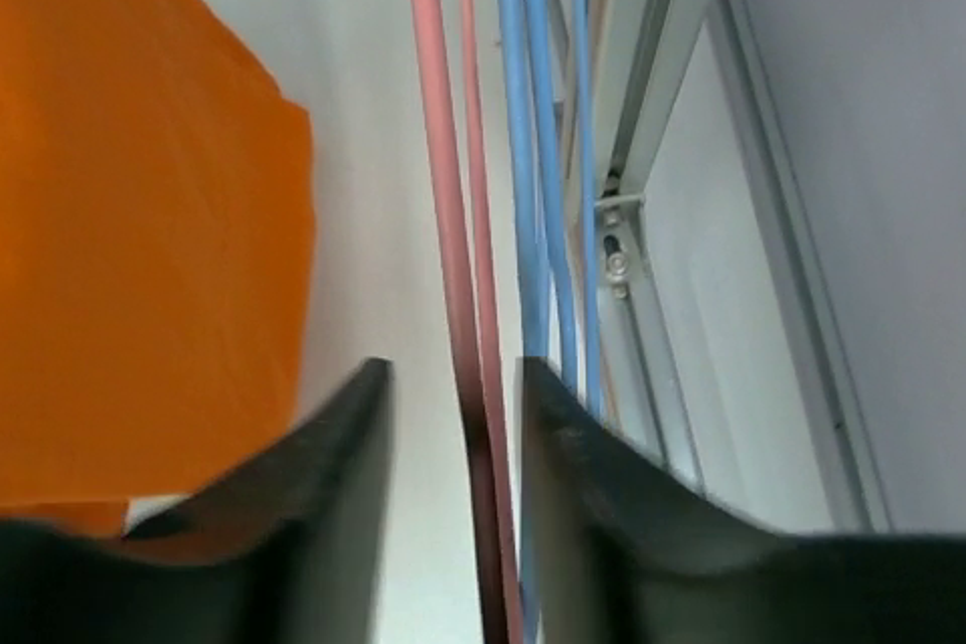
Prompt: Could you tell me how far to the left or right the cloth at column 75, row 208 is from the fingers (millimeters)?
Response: 139 millimeters to the left, approximately.

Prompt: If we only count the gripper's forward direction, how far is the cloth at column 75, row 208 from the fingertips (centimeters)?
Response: Looks like 11.6 centimeters.

